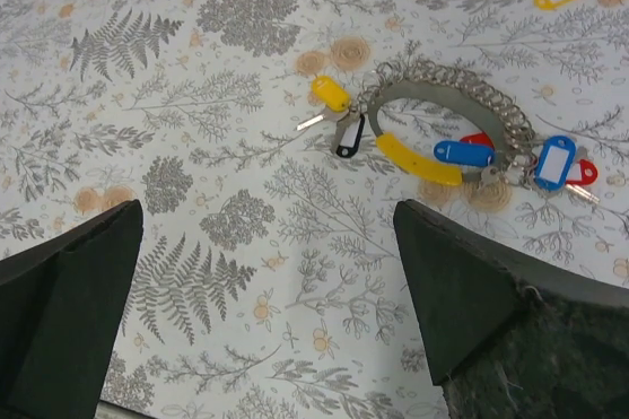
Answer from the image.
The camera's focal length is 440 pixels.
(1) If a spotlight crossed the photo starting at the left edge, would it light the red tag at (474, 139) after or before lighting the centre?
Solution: after
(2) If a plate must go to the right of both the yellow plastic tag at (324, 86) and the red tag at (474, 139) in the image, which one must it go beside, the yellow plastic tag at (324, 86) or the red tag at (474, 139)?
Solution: the red tag
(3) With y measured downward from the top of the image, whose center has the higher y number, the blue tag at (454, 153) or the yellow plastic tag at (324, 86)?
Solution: the blue tag
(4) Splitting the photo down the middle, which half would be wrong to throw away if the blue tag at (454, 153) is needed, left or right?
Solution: right
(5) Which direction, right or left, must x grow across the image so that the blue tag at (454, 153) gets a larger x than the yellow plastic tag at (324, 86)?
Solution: right
